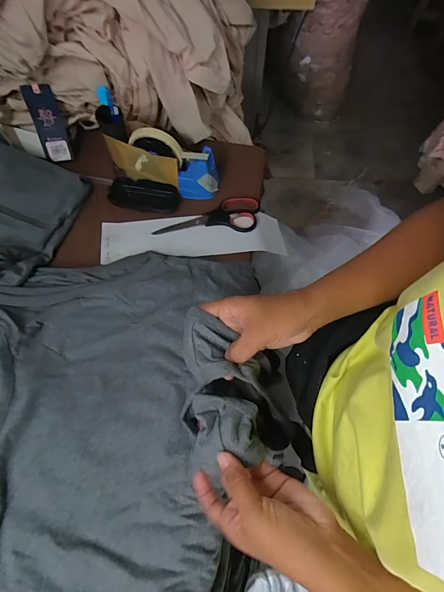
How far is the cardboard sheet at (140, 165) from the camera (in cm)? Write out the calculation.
Edges: (103, 135), (177, 188)
Actual size ~ 15.5 cm
Size in the image = sqrt((177 - 103)**2 + (188 - 135)**2) = 91 px
Focal length ~ 330 px
Depth = focal length * actual size / size in the image = 330 * 15.5 / 91 = 56.2 cm
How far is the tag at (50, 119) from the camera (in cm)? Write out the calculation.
Edges: (34, 84), (64, 162)
Actual size ~ 14.6 cm
Size in the image = sqrt((64 - 34)**2 + (162 - 84)**2) = 84 px
Depth = focal length * actual size / size in the image = 330 * 14.6 / 84 = 57.4 cm
